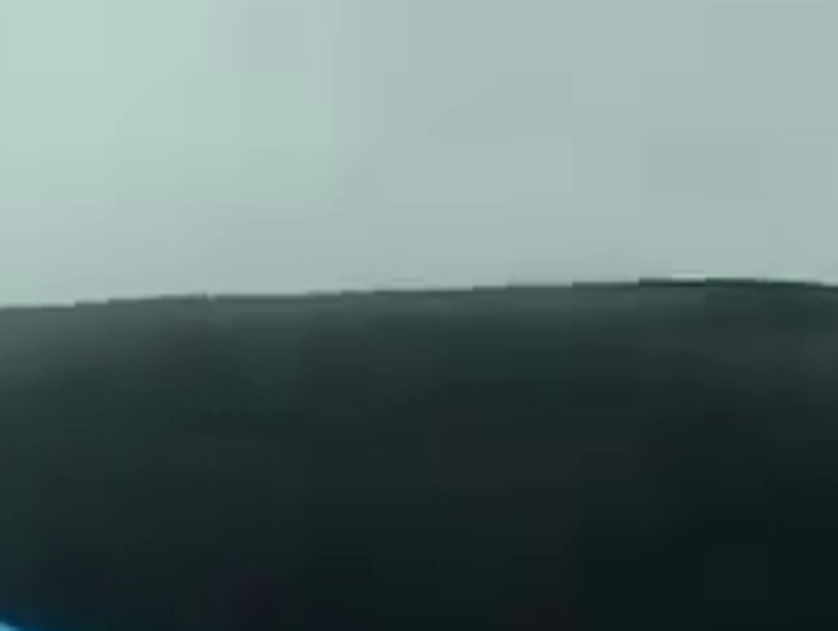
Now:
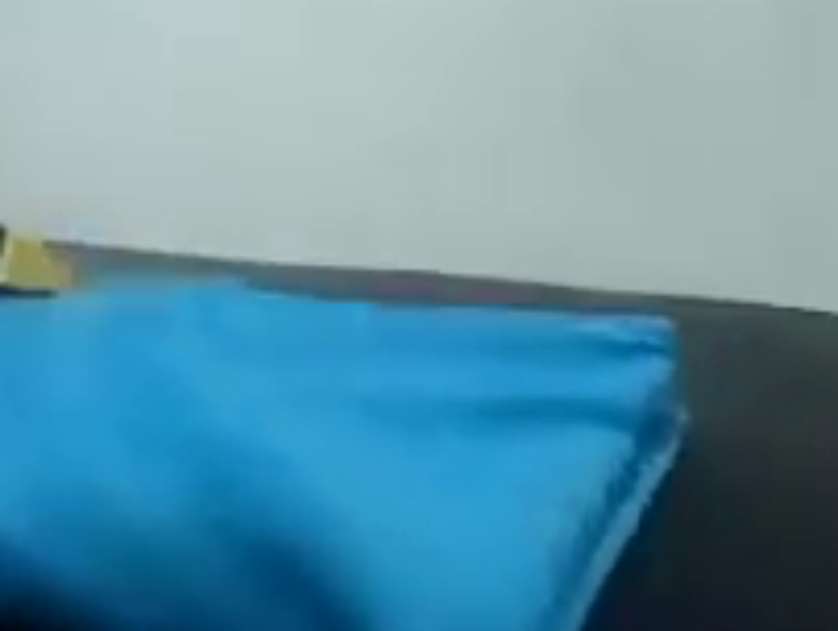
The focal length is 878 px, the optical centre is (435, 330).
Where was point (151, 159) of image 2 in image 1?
out of view
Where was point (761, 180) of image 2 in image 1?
[646, 105]
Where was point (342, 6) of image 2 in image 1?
out of view
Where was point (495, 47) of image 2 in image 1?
out of view
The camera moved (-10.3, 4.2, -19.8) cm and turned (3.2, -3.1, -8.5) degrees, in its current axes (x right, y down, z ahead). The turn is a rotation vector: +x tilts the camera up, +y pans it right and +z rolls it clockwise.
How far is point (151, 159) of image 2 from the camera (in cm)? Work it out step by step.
In image 1: out of view, so can't triangulate
Depth ≈ 84.1 cm
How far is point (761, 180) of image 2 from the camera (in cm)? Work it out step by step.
In image 1: (646, 105)
Lens distortion: too large to triangulate
Depth ≈ 66.5 cm
